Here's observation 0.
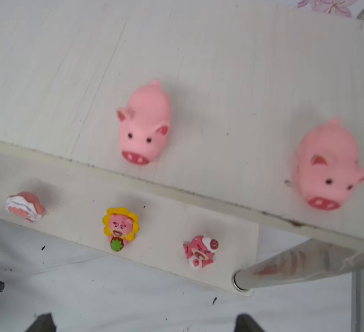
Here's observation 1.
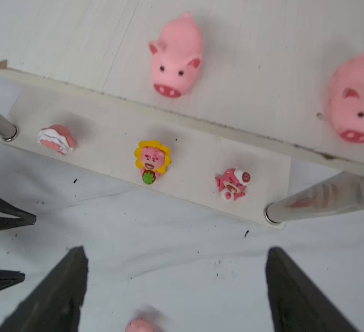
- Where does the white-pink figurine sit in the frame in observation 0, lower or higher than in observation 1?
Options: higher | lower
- lower
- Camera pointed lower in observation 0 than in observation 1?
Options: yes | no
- no
